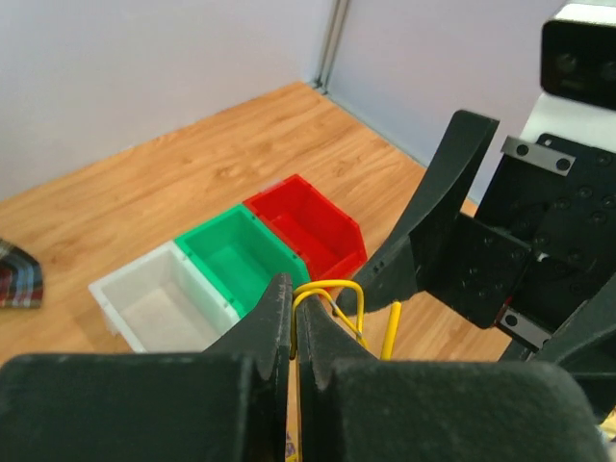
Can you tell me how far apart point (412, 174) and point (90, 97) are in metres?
0.616

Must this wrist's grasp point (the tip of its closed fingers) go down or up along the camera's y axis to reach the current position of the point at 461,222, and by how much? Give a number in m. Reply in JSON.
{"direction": "up", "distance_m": 0.024}

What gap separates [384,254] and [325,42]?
0.935 m

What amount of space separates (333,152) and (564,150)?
69.7cm

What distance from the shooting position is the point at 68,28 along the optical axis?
1.813ft

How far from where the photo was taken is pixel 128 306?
565mm

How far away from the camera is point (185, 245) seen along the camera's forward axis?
1.834 feet

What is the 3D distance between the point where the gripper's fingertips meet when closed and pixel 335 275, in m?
0.483

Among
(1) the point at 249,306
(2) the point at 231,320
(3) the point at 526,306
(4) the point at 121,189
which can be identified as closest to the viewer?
(3) the point at 526,306

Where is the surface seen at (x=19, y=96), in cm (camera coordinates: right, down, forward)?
(-40.1, -18.6, 56.0)

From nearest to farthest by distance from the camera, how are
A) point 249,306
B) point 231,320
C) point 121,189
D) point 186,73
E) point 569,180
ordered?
point 569,180
point 231,320
point 249,306
point 121,189
point 186,73

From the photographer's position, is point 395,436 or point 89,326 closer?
point 395,436

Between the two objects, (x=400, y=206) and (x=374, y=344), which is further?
(x=400, y=206)

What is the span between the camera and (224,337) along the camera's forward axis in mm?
90

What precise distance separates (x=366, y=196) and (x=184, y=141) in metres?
0.369

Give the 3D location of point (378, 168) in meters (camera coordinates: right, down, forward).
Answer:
(0.146, -0.129, 0.871)

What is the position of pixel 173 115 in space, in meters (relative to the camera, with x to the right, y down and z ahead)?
(-0.260, -0.223, 0.794)

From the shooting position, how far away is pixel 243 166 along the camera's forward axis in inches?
31.31

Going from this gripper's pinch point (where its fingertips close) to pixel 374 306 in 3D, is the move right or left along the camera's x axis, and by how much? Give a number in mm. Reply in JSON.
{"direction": "right", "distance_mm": 36}

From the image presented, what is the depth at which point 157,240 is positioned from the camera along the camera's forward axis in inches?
25.54

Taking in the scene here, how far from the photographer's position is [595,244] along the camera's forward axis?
0.180 meters

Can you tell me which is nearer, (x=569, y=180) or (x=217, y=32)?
(x=569, y=180)

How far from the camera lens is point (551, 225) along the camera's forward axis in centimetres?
19.1

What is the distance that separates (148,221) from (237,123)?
12.26 inches

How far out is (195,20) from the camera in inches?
27.33

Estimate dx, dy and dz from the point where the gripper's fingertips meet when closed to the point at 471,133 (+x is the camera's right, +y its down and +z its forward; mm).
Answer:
(83, -67, 53)

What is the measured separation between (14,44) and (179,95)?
0.288m
